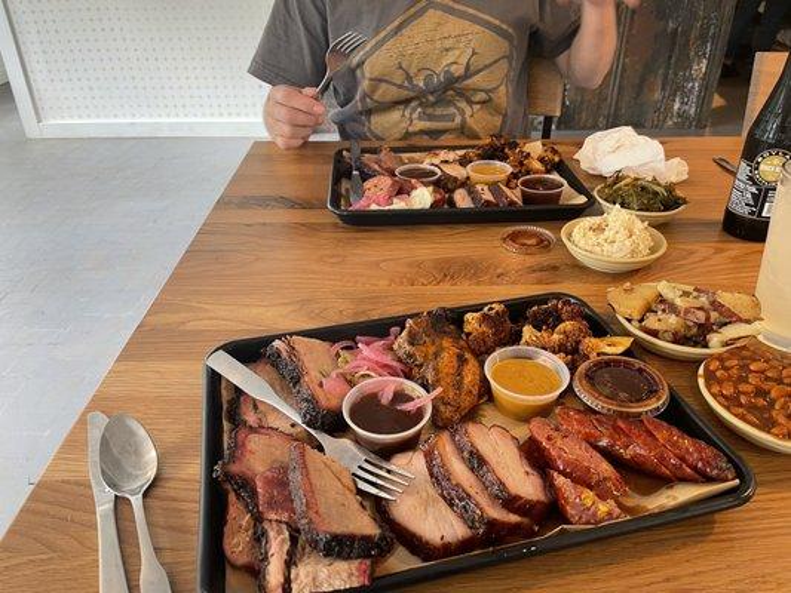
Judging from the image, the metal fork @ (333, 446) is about 0.174 meters long.
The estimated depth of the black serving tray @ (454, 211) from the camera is 0.999 meters.
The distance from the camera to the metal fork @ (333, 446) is 0.674 meters.
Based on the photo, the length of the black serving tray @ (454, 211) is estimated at 0.296 meters.
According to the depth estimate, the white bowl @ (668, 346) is 0.761 meters from the camera.
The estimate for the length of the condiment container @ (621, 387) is 0.077 meters.
